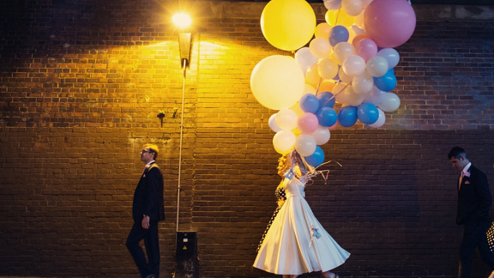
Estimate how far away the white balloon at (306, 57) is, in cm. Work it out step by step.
Edges: (298, 49), (311, 66)
Real size: about 24.8 cm
Size in the image = sqrt((311 - 298)^2 + (66 - 49)^2) = 21 px
Focal length: about 520 px
Distance from the camera = focal length * real size / size in the image = 520 * 24.8 / 21 = 614.1 cm
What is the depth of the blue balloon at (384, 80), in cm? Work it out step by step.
Edges: (373, 80), (396, 80)
Real size: about 27.0 cm
Size in the image = 396 - 373 = 23 px
Distance from the camera = focal length * real size / size in the image = 520 * 27.0 / 23 = 610.4 cm
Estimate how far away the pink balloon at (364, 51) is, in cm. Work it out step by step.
Edges: (359, 39), (371, 57)
Real size: about 24.0 cm
Size in the image = sqrt((371 - 359)^2 + (57 - 39)^2) = 22 px
Distance from the camera = focal length * real size / size in the image = 520 * 24.0 / 22 = 567.3 cm
